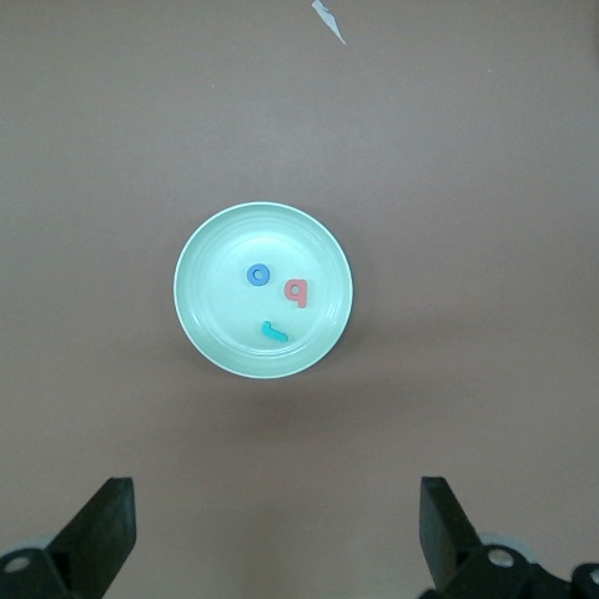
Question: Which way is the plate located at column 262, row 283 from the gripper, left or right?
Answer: Left

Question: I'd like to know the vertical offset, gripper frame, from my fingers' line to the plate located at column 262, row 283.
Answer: Up: 52 millimetres

